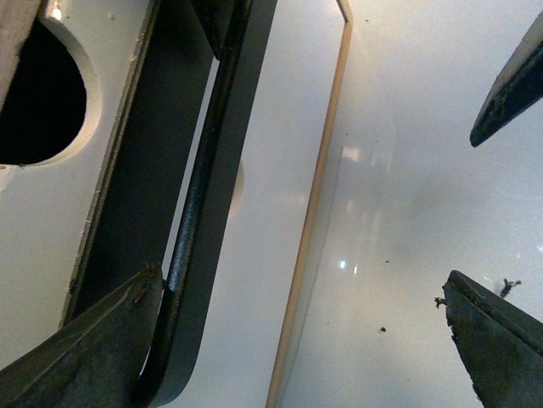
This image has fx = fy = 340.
Operator: If the end effector should aim straight at the handle at x=199, y=195, what in-plane move is needed? A rough figure will do.
Robot: Move 3cm to the left and 3cm up to align with the handle at x=199, y=195.
